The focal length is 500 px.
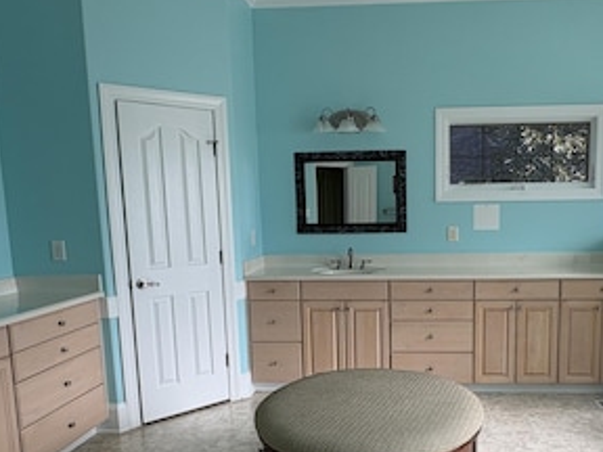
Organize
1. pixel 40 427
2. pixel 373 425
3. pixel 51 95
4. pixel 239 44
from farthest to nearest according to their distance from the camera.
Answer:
pixel 239 44, pixel 51 95, pixel 40 427, pixel 373 425

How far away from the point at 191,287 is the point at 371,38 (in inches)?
87.2

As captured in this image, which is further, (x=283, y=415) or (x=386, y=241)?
(x=386, y=241)

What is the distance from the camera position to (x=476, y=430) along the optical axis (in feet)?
5.98

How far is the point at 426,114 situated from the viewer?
377cm

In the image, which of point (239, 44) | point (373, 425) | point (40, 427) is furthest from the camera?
point (239, 44)

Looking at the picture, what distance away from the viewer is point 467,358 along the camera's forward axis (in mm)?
3305

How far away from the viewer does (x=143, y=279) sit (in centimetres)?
320

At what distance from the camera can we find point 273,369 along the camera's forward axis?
365cm

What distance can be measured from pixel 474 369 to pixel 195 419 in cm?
188

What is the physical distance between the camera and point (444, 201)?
12.3ft

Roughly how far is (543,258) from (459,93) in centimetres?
140

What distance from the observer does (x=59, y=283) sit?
3.20 m

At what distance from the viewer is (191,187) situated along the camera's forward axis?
3.37m

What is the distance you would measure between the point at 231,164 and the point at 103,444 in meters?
1.87

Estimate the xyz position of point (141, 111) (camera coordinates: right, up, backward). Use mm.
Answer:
(-869, 630, -3208)

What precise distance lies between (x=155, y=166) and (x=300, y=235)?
1220 millimetres

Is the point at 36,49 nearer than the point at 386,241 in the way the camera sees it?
Yes

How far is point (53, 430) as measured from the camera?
2.75 m

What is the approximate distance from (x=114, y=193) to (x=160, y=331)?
2.82ft

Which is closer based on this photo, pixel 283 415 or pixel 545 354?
pixel 283 415

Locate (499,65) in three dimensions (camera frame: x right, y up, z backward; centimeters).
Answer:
(149, 117, -364)

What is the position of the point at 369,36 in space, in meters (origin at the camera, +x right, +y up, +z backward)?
(0.55, 1.38, -3.85)
